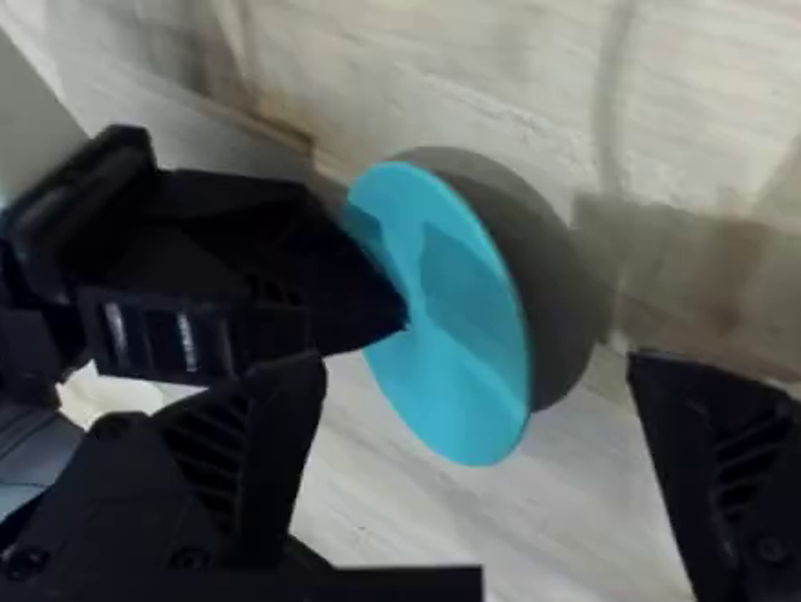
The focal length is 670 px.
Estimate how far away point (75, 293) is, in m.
0.206
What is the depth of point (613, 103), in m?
0.191
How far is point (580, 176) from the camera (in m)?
0.208
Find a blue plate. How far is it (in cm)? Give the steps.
Location: (450, 366)
Edge pixels: (415, 167), (468, 464)
Size in the image = √((468 − 415)² + (464 − 167)²) = 302 px
Real size ≈ 11.0 cm
Depth = focal length × real size / size in the image = 670 × 11.0 / 302 = 24.4 cm
